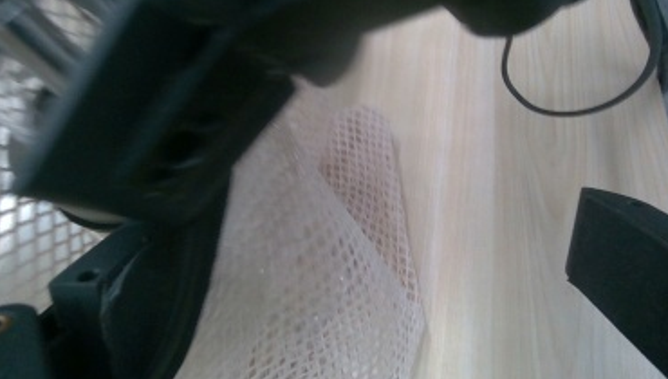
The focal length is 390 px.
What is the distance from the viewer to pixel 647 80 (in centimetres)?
25.9

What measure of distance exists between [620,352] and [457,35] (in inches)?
9.52

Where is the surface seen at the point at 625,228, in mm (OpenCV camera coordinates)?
(58, 8, 76)

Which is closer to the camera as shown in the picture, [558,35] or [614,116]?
[614,116]

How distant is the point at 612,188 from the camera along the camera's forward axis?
229mm

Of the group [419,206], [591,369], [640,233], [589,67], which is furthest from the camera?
[589,67]

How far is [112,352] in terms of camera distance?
0.204 feet

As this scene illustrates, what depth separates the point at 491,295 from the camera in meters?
0.216

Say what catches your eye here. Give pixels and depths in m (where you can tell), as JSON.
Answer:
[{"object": "wooden table", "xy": [511, 233], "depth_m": 0.229}, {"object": "white mesh", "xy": [347, 269]}]

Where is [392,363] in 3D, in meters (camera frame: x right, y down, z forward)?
(0.031, 0.091, 0.206)

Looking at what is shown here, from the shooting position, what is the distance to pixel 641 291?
0.240ft

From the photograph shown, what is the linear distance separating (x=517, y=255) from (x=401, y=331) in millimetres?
80

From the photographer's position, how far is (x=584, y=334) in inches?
7.80

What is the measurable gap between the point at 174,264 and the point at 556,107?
271mm

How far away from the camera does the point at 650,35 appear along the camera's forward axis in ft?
0.902

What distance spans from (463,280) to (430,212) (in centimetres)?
4.6

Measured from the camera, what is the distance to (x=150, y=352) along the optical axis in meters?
0.072

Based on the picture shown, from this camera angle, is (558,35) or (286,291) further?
(558,35)
